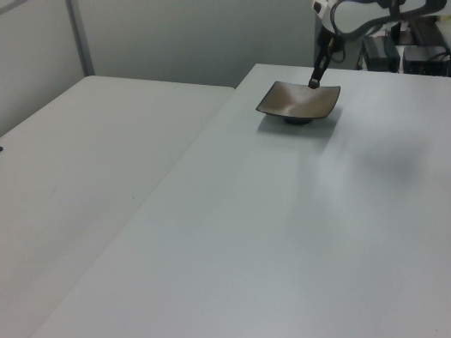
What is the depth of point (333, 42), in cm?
132.1
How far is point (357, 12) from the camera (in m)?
1.122
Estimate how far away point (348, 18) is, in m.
1.137
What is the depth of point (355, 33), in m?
1.150
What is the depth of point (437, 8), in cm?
102.3
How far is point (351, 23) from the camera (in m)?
1.138
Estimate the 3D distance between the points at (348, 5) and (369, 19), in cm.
5.6
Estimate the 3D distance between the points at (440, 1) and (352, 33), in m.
0.196
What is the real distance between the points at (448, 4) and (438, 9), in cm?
1.9
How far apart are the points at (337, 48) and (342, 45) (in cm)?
1.5
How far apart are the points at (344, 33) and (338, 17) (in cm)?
3.8
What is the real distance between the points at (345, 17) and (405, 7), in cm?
13.6
